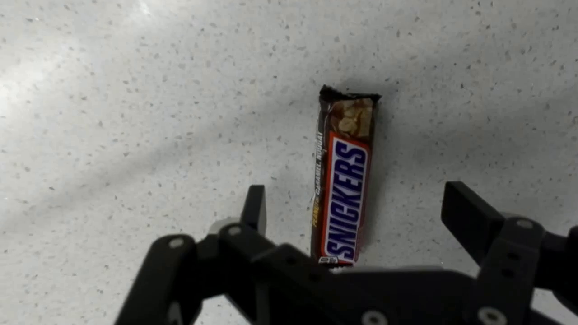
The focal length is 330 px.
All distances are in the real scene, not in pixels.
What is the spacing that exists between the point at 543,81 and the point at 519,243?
0.151m

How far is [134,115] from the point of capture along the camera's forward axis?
0.190 metres

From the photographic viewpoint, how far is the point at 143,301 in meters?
0.081

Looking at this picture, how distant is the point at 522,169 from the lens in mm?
216

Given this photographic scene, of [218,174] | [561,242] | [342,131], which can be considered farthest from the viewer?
[218,174]

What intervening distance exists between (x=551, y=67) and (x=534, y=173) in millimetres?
67

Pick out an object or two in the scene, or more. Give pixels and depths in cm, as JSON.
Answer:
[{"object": "counter", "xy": [157, 113], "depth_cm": 19.0}]

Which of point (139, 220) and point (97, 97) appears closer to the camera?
point (97, 97)

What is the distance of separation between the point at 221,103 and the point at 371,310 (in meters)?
0.148

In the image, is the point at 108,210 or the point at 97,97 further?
the point at 108,210

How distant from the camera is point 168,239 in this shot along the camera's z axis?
0.108 metres

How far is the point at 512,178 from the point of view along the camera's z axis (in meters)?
0.218

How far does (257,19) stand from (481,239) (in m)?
0.150

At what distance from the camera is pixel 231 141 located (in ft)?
0.650

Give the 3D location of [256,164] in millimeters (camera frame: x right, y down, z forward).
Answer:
(-22, 4, 204)

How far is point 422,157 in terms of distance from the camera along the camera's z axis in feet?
0.686

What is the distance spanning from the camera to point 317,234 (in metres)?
0.201

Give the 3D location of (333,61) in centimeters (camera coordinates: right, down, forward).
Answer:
(2.4, -5.6, 18.8)
